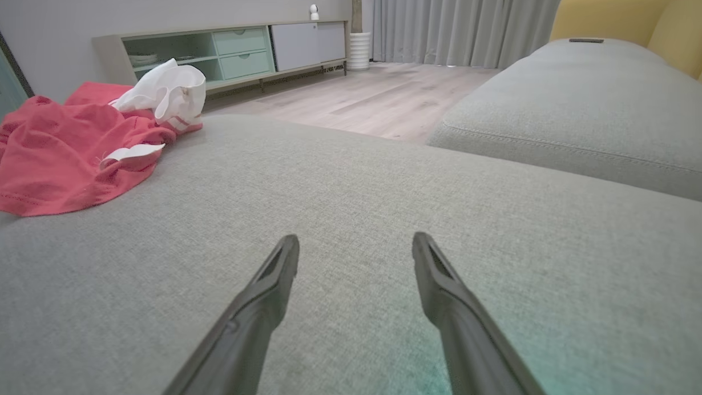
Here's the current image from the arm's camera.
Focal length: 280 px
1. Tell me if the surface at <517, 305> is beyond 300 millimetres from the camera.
no
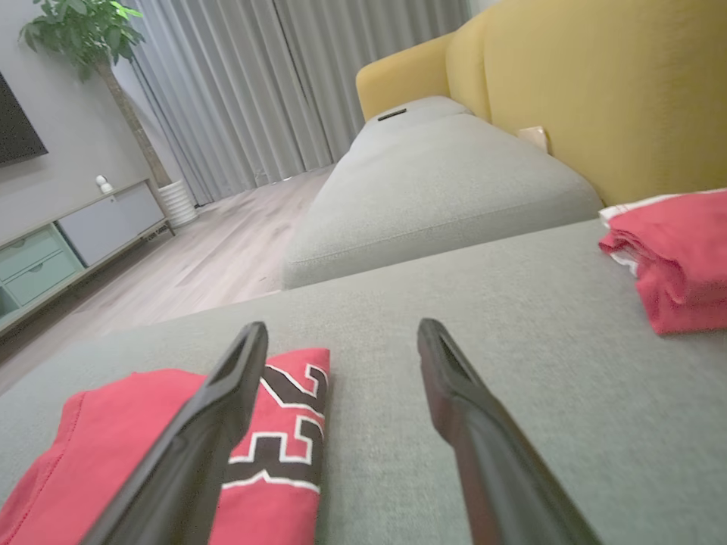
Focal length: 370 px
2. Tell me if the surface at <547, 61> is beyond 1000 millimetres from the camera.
no
